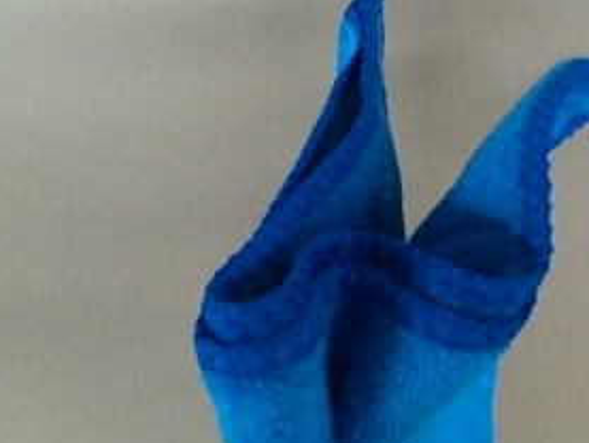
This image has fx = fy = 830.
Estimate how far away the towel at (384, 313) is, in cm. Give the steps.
True span: about 4.2 cm
Edges: (239, 251), (499, 362)
Span in the image = sqrt((499 - 239)^2 + (362 - 251)^2) = 283 px
Depth = focal length * true span / span in the image = 830 * 4.2 / 283 = 12.3 cm
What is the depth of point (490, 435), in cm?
15.6
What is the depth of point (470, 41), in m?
0.372
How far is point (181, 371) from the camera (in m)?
0.466
